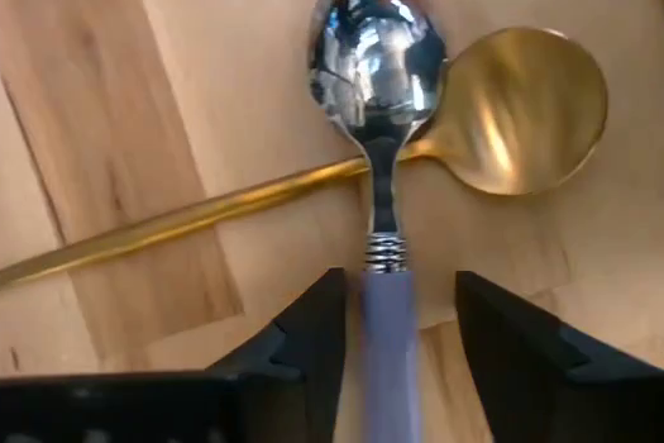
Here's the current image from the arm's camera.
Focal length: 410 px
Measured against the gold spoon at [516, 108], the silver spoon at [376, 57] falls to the left in the image.
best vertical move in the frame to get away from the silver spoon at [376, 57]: down
